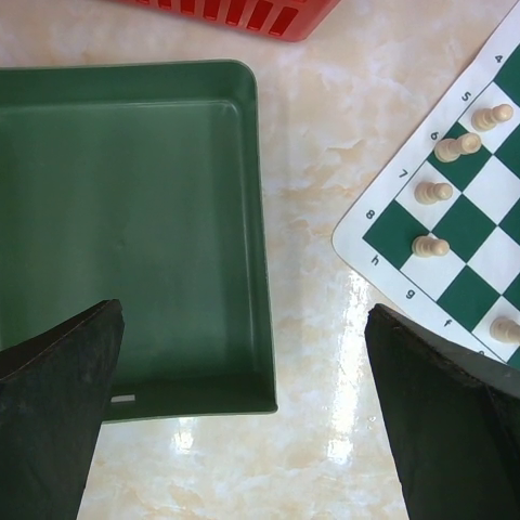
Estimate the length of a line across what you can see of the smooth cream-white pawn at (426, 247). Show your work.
Actual span ~ 2.6 cm
Edge pixels: (412, 247), (449, 247)
Span in the image = 449 - 412 = 37 px
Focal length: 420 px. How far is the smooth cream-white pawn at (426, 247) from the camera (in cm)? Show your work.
Depth = focal length * actual span / span in the image = 420 * 2.6 / 37 = 29.5 cm
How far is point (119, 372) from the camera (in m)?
0.292
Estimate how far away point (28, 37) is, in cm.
27.7
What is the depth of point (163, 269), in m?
0.292
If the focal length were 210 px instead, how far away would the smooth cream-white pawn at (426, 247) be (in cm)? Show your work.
Depth = focal length * actual span / span in the image = 210 * 2.6 / 37 = 14.8 cm
